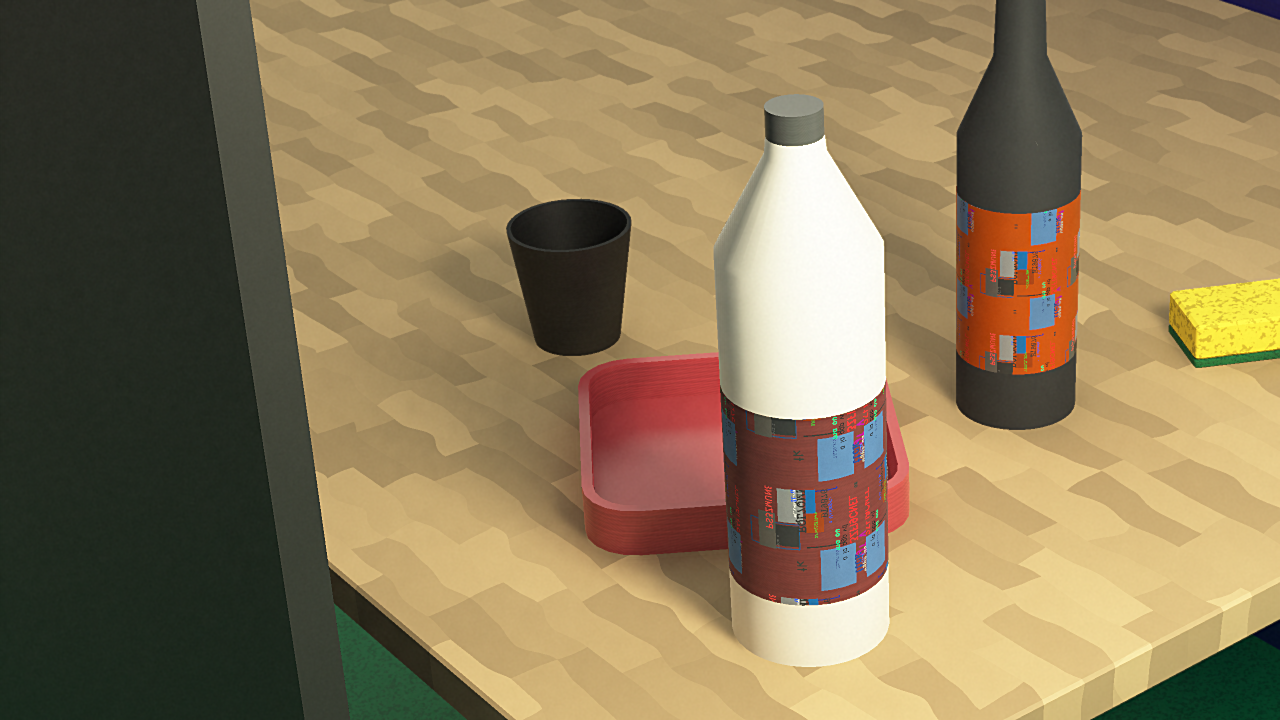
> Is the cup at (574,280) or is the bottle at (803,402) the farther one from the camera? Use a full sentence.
Of the cup at (574,280) and the bottle at (803,402), the more distant from the viewpoint is the cup.
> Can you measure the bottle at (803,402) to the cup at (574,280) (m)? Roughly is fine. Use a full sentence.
Taking depth into account, the bottle at (803,402) and the cup at (574,280) are 0.4 m apart.
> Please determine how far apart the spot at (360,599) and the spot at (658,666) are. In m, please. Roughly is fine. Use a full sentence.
A straight line from the spot at (360,599) to the spot at (658,666) would be 0.2 m long.
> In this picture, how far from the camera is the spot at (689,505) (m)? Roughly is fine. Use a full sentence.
The z-distance from the camera to the spot at (689,505) is 1.4 m.
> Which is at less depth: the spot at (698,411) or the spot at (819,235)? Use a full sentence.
Between the spot at (819,235) and the spot at (698,411), the nearer to the camera turns out to be the spot at (819,235).
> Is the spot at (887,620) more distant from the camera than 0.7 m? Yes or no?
yes
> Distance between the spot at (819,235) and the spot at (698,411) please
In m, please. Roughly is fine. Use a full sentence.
distance from the spot at (819,235) to the spot at (698,411) is roughly 0.4 m
